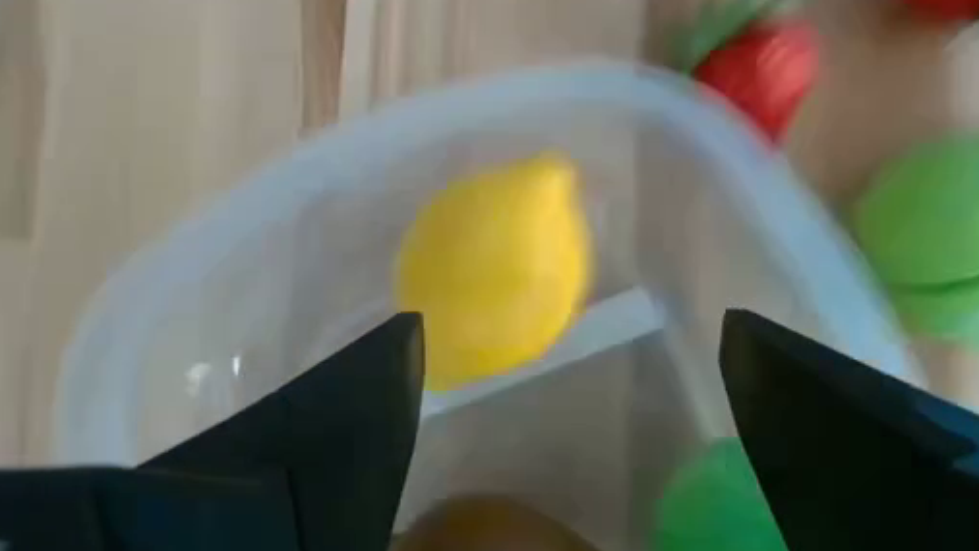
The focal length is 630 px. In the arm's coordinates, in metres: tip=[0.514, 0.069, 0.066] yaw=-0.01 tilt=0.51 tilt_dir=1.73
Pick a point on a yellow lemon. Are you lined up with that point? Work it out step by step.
Yellow lemon: at (494, 267)
Where the gripper would land: (580, 332)
Error right in the image: about -0.018 m
Error up in the image: about 0.014 m
Image right, in the arm's axes = (cos(yaw), sin(yaw)) = (cos(-0.01), sin(-0.01)) = (1.000, -0.010)
Image up, in the arm's axes = (-sin(yaw), cos(yaw)) = (0.010, 1.000)
Move = error right * image right + error up * image up = -0.018 * (1.000, -0.010) + 0.014 * (0.010, 1.000) = (-0.018, 0.014) m
Goal = tip + move = (0.514, 0.069) + (-0.018, 0.014) = (0.496, 0.083) m
Length of the move = sqrt((-0.018)^2 + 0.014^2) = 0.023 m
Lined up (within 0.02 m)? 0.023 >= 0.02, so no
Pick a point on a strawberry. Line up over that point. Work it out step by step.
Strawberry: at (763, 64)
Where the gripper would land: (580, 332)
Error right in the image: about 0.044 m
Error up in the image: about 0.063 m
Image right, in the arm's axes = (cos(yaw), sin(yaw)) = (cos(-0.01), sin(-0.01)) = (1.000, -0.010)
Image up, in the arm's axes = (-sin(yaw), cos(yaw)) = (0.010, 1.000)
Move = error right * image right + error up * image up = 0.044 * (1.000, -0.010) + 0.063 * (0.010, 1.000) = (0.045, 0.063) m
Goal = tip + move = (0.514, 0.069) + (0.045, 0.063) = (0.559, 0.132) m
Length of the move = sqrt(0.045^2 + 0.063^2) = 0.077 m
Already lined up (within 0.02 m)? 0.077 >= 0.02, so no
